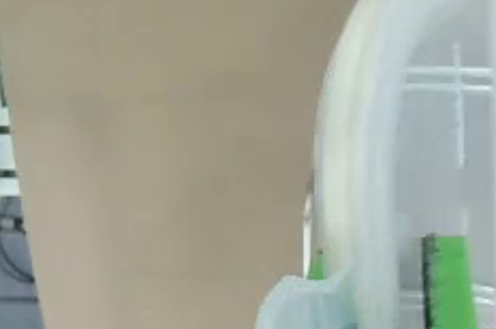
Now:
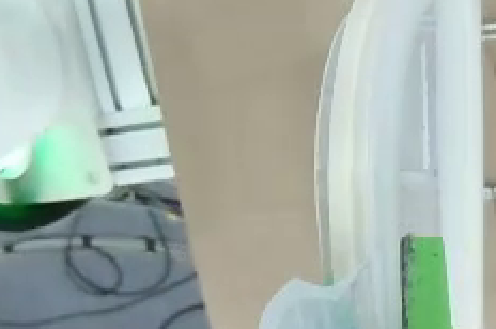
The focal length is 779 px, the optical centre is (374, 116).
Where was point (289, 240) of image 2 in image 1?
[165, 317]
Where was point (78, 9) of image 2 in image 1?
out of view
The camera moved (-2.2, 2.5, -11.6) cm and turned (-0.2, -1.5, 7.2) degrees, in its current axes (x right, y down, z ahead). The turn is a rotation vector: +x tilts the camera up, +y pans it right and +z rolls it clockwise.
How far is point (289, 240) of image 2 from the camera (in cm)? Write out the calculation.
Same point in image 1: (165, 317)
Lens distortion: too large to triangulate
Depth ≈ 43.6 cm
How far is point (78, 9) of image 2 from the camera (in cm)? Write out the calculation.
Same point in image 1: out of view, so can't triangulate
Depth ≈ 54.4 cm
